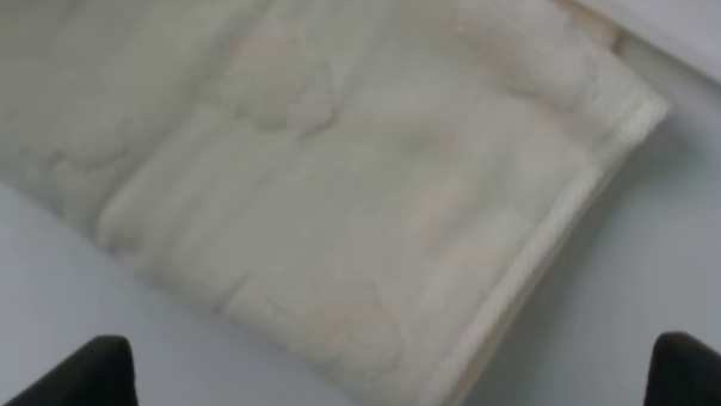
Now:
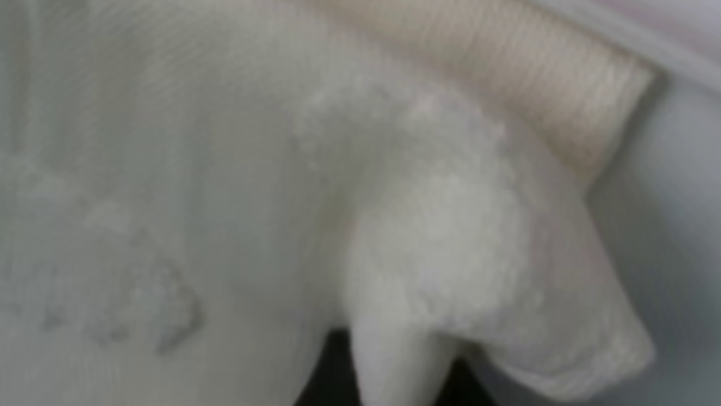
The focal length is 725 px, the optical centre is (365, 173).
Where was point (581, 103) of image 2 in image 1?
[545, 19]
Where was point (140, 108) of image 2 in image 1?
[320, 8]
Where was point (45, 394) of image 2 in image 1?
[225, 181]
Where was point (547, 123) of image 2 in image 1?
[528, 29]
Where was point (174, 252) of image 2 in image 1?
[321, 95]
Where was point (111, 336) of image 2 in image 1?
[273, 145]
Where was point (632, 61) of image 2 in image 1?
[568, 1]
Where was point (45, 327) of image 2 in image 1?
[233, 139]
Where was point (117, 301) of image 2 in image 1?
[281, 123]
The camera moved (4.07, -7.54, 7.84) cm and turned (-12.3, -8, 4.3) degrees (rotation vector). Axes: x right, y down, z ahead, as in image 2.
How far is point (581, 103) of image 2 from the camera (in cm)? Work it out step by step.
In image 1: (545, 19)
Lens distortion: small
Without the rotation = (545, 19) rotated by (12.3, 8, -4.3) degrees = (656, -186)
Parallax in y = -186 − 103 = -289 px
Pixels from centre = -186 − 173 = -359 px
Depth = (focal length × move down − pixels from centre × move ahead) ÷ parallax = (725 × (-7.54) − (-359) × 7.84) ÷ (-289) = (-5466.5 − (-2814.56)) ÷ (-289) = -2651.94 ÷ (-289) = 9.2 cm
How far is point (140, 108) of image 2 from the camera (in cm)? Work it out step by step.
In image 1: (320, 8)
Lens distortion: small
Without the rotation = (320, 8) rotated by (12.3, 8, -4.3) degrees = (403, -167)
Parallax in y = -167 − 108 = -275 px
Pixels from centre = -167 − 173 = -340 px
Depth = (focal length × move down − pixels from centre × move ahead) ÷ parallax = (725 × (-7.54) − (-340) × 7.84) ÷ (-275) = (-5466.5 − (-2665.6)) ÷ (-275) = -2800.9 ÷ (-275) = 10.2 cm
